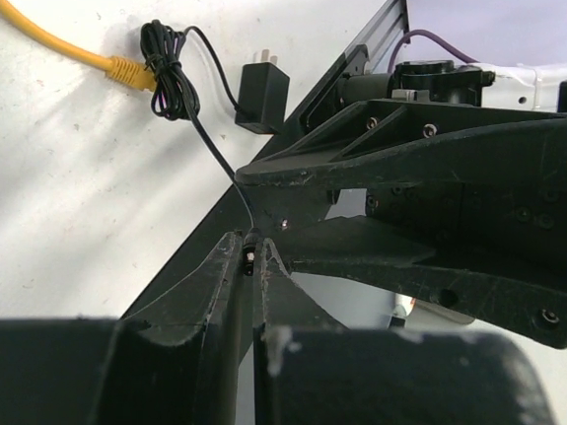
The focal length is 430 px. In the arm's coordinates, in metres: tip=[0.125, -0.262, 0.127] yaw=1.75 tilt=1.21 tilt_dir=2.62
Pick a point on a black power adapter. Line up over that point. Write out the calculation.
Black power adapter: at (264, 82)
Where the gripper would land: (49, 217)
Offset right in the image: about 0.159 m
Offset up in the image: about 0.086 m
Image right, in the arm's axes = (cos(yaw), sin(yaw)) = (cos(1.75), sin(1.75)) = (-0.178, 0.984)
Image up, in the arm's axes = (-sin(yaw), cos(yaw)) = (-0.984, -0.178)
Move = offset right * image right + offset up * image up = 0.159 * (-0.178, 0.984) + 0.086 * (-0.984, -0.178) = (-0.113, 0.141) m
New position = tip + move = (0.125, -0.262) + (-0.113, 0.141) = (0.012, -0.121) m
Length of the move = sqrt((-0.113)^2 + 0.141^2) = 0.181 m
Lined up to begin with (within 0.02 m)? 0.181 >= 0.02, so no
